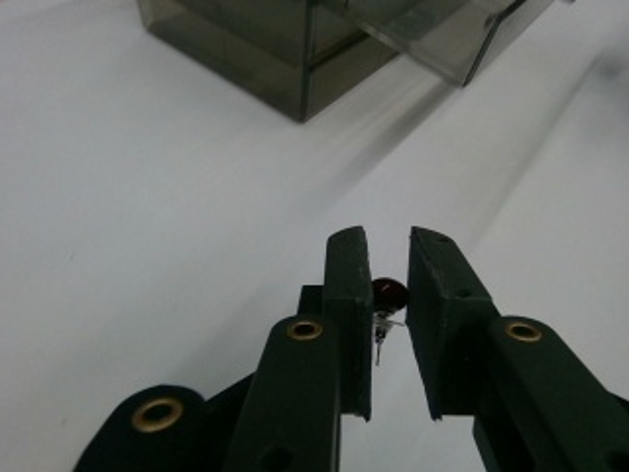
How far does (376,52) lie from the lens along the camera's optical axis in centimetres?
26.9

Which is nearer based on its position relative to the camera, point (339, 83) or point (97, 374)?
point (97, 374)

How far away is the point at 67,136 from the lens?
226 mm

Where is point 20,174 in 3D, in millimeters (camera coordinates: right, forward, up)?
(-137, 210, 29)

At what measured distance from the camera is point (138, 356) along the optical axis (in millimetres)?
166

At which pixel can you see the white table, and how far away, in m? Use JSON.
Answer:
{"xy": [130, 244], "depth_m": 0.193}

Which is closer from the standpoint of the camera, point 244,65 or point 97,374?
point 97,374

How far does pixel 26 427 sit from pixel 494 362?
0.16 m

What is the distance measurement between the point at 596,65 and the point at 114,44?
350mm

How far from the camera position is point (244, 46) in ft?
0.77

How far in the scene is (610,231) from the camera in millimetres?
223

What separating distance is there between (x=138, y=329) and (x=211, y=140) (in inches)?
4.25

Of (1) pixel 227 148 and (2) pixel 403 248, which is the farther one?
(1) pixel 227 148

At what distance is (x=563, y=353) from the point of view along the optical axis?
0.06 metres

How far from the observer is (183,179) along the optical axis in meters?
0.22

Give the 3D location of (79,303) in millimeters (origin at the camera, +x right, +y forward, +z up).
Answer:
(-92, 176, -27)

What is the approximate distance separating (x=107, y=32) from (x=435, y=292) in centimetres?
28.9

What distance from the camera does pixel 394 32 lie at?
17.4 centimetres
